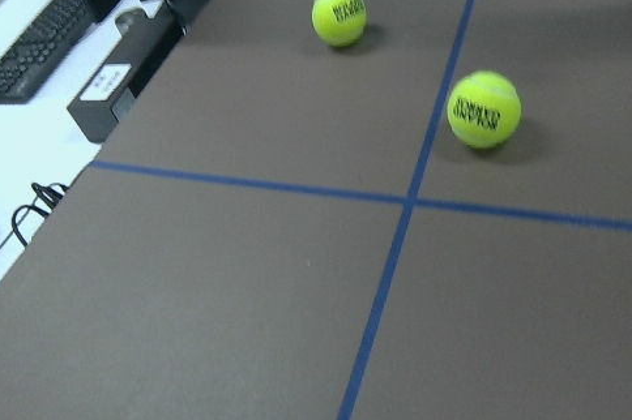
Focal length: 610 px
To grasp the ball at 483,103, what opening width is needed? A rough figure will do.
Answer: about 7 cm
